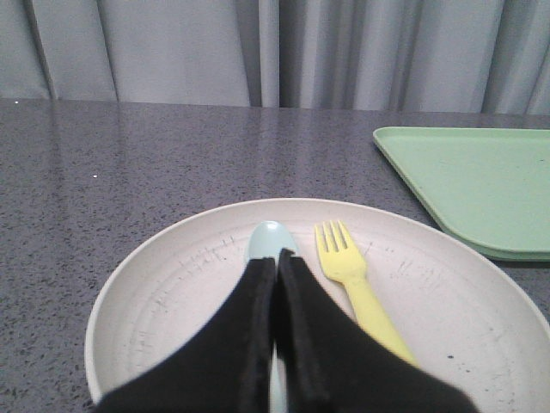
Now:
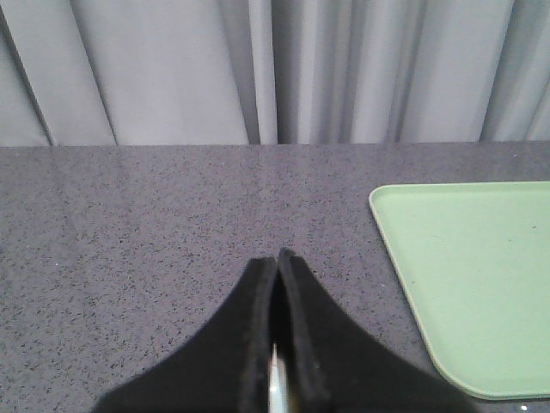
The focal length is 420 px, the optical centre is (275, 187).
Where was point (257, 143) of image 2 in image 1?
[259, 106]
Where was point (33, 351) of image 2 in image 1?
[13, 219]
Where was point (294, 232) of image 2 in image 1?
[296, 157]
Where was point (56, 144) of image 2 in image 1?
[57, 98]
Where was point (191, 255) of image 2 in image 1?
[188, 167]
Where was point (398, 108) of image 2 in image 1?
[399, 80]
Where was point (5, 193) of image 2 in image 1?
[1, 125]
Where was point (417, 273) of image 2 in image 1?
[424, 183]
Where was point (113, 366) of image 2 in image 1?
[98, 231]
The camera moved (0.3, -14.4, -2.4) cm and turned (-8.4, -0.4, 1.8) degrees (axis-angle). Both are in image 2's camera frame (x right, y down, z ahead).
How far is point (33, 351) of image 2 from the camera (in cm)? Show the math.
Match in image 1: (13, 219)
Lens distortion: small
Corrected for the turn = (13, 219) rotated by (8.4, 0.4, -1.8) degrees = (18, 165)
Disparity in y = 165 - 351 = -186 px
Pixels from centre = 165 - 187 = -22 px
Depth = (focal length * move down - pixels from centre * move ahead) / disparity = (420 * (-14.4) - (-22) * (-2.4)) / (-186) = (-6048 - 52.8) / (-186) = -6100.8 / (-186) = 32.8 cm
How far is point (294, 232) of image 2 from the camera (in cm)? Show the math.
Match in image 1: (296, 157)
Lens distortion: small
Corrected for the turn = (296, 157) rotated by (8.4, 0.4, -1.8) degrees = (297, 93)
Disparity in y = 93 - 232 = -139 px
Pixels from centre = 93 - 187 = -94 px
Depth = (focal length * move down - pixels from centre * move ahead) / disparity = (420 * (-14.4) - (-94) * (-2.4)) / (-139) = (-6048 - 225.6) / (-139) = -6273.6 / (-139) = 45.1 cm
